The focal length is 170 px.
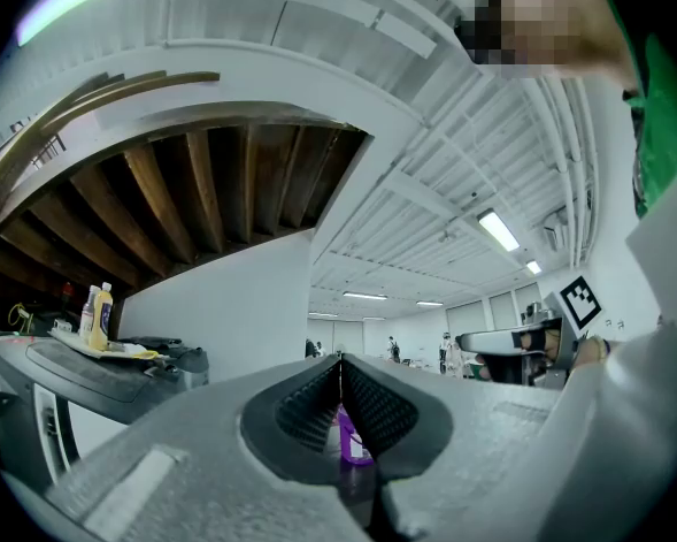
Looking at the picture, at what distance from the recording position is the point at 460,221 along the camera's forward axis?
1.656 meters

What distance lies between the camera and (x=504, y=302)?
13.973ft

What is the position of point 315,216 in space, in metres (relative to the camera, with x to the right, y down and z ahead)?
(-0.273, -0.638, 1.991)

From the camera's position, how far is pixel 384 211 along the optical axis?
77.18 inches

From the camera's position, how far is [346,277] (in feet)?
12.826

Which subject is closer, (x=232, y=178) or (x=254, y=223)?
(x=232, y=178)

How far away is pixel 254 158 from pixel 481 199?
2290 mm

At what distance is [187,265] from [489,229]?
9.945 ft

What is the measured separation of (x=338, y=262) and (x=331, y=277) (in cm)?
84.7

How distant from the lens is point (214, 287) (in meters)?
1.396

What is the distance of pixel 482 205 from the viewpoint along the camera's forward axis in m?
1.404

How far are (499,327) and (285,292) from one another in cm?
639.6

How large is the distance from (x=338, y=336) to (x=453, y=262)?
507.0cm

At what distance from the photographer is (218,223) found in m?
1.215

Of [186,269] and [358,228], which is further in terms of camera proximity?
[358,228]

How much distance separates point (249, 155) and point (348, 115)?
24.00 inches

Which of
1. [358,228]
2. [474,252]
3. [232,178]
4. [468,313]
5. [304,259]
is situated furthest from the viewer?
[468,313]

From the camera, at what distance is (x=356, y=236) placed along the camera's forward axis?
2.467 m

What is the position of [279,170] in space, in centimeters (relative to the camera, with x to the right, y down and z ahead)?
(-39.6, -67.1, 104.3)

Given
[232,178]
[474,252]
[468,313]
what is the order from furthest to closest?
[468,313] > [474,252] > [232,178]

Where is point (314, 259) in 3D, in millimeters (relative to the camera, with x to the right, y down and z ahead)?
(-369, -176, 2631)

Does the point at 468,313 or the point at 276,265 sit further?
the point at 468,313

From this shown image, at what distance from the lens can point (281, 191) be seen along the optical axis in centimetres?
121.4
